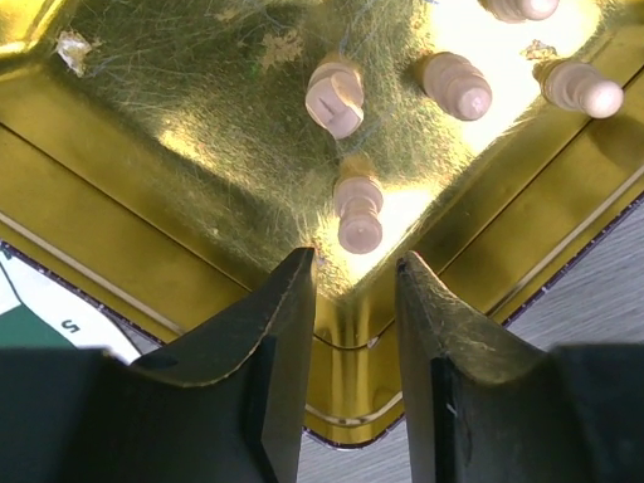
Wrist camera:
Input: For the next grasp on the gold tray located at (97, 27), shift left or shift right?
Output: left
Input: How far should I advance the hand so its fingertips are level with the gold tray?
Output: 2.6 inches
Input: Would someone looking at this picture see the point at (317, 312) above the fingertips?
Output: no
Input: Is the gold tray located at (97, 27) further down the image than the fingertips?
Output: no
